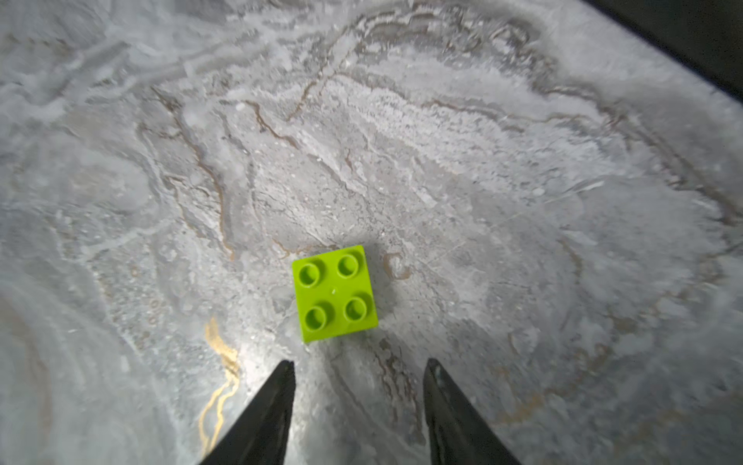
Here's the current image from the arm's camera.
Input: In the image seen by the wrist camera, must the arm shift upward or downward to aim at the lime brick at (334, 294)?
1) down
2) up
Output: 2
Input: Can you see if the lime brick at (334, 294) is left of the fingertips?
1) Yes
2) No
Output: 1
